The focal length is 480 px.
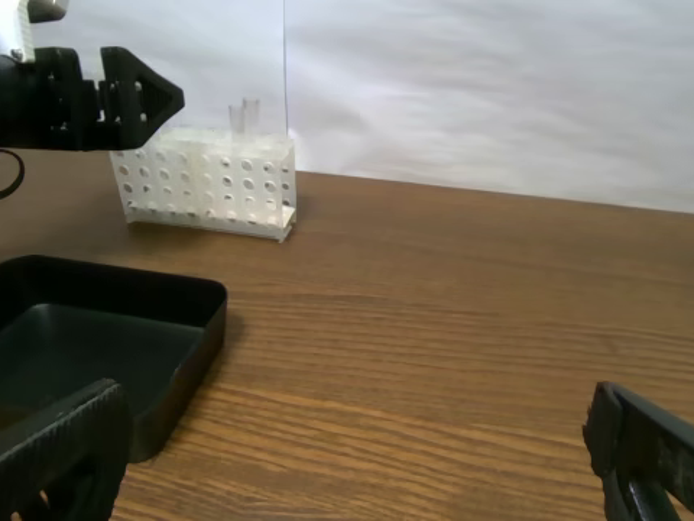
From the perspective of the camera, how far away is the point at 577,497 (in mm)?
267

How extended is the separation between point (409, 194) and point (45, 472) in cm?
56.3

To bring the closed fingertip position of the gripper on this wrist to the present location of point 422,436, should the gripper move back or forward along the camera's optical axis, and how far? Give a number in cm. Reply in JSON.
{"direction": "forward", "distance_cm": 20.0}

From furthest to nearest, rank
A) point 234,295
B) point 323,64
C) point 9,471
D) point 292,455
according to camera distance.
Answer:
1. point 323,64
2. point 234,295
3. point 292,455
4. point 9,471

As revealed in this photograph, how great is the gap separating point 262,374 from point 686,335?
35.3 cm

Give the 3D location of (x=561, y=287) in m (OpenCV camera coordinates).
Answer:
(0.205, 0.025, 0.445)

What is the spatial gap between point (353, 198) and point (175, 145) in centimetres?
21.7

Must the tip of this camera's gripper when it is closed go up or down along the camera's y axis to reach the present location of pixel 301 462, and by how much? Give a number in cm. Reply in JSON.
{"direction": "down", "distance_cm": 8.9}

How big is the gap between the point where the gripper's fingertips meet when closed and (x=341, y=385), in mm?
241

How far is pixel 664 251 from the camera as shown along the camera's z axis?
1.676 ft

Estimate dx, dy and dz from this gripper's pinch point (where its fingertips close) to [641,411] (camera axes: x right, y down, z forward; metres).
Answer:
(0.049, -0.005, -0.017)

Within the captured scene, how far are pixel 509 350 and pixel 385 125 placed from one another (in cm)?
35.0

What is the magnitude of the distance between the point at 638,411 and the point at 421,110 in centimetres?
55.2

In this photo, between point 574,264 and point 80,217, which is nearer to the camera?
point 574,264

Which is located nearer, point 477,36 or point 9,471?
point 9,471

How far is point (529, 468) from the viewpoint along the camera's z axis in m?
0.281

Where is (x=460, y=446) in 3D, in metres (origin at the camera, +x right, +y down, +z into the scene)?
(0.071, 0.117, 0.294)

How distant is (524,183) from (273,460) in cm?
48.4

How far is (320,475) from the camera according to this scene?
0.899ft

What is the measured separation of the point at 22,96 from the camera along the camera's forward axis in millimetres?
316

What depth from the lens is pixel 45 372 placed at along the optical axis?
1.092ft

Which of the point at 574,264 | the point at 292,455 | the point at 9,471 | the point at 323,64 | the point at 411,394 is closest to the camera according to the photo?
the point at 9,471

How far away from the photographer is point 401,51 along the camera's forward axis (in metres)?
0.558

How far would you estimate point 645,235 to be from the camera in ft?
1.777

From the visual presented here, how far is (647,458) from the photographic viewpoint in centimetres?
7.8

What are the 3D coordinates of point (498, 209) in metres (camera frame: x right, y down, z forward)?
(0.187, -0.064, 0.582)

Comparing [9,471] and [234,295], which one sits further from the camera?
[234,295]
